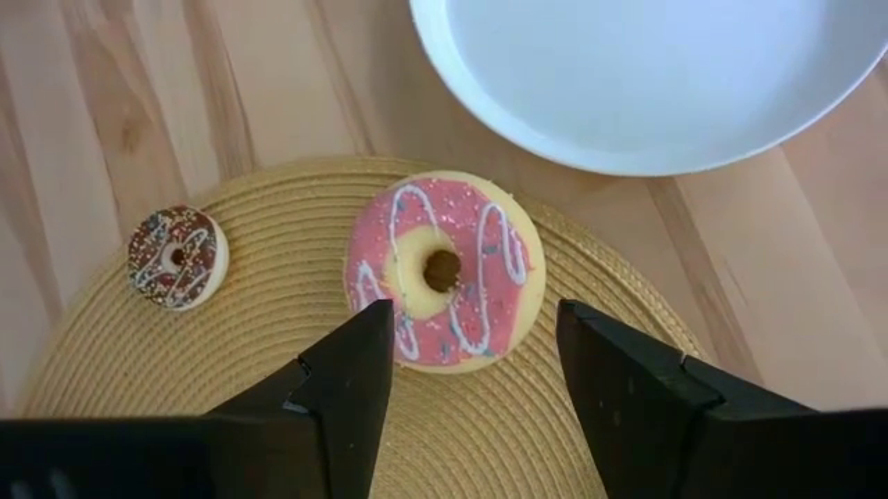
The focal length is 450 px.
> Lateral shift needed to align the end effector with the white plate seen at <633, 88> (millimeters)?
right 73
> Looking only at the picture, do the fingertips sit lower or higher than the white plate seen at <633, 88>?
lower
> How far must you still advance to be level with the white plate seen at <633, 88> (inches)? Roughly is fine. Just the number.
4
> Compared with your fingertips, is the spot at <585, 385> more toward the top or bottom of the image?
bottom
